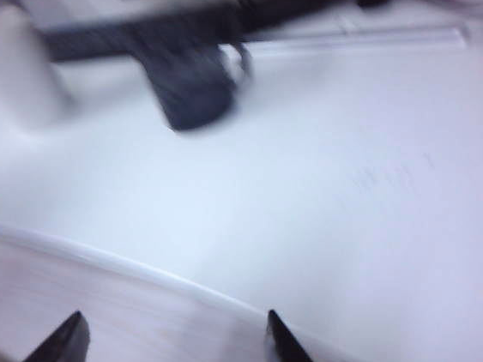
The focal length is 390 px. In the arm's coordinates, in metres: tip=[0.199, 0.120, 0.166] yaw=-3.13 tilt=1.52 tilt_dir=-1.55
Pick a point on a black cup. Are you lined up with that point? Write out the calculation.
Black cup: at (191, 81)
Where the gripper would land, going straight down: below the picture
Offset right in the picture ≈ -0.027 m
Offset up in the picture ≈ 0.263 m
Picture right, in the arm's axes = (cos(yaw), sin(yaw)) = (cos(-3.13), sin(-3.13)) = (-1.000, -0.012)
Picture up, in the arm's axes = (-sin(yaw), cos(yaw)) = (0.012, -1.000)
Move = offset right × picture right + offset up × picture up = -0.027 × (-1.000, -0.012) + 0.263 × (0.012, -1.000) = (0.030, -0.263) m
New position = tip + move = (0.199, 0.120) + (0.030, -0.263) = (0.229, -0.143) m
Distance to move = √(0.030² + (-0.263)²) = 0.265 m
Lined up (within 0.02 m)? 0.265 ≥ 0.02, so no
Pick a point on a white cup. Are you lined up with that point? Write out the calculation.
White cup: at (15, 68)
Where the gripper would land, going straight down: below the picture
Offset right in the picture ≈ -0.216 m
Offset up in the picture ≈ 0.340 m
Picture right, in the arm's axes = (cos(yaw), sin(yaw)) = (cos(-3.13), sin(-3.13)) = (-1.000, -0.012)
Picture up, in the arm's axes = (-sin(yaw), cos(yaw)) = (0.012, -1.000)
Move = offset right × picture right + offset up × picture up = -0.216 × (-1.000, -0.012) + 0.340 × (0.012, -1.000) = (0.220, -0.337) m
New position = tip + move = (0.199, 0.120) + (0.220, -0.337) = (0.419, -0.217) m
Distance to move = √(0.220² + (-0.337)²) = 0.402 m
Lined up (within 0.02 m)? 0.402 ≥ 0.02, so no
